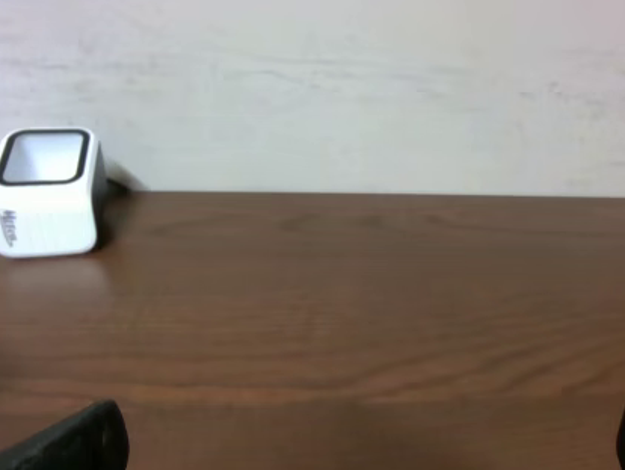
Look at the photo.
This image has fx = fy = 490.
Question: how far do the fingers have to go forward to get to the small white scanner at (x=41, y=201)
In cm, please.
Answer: 33.2 cm

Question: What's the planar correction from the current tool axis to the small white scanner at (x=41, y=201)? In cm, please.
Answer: left by 28.2 cm / down by 5.3 cm

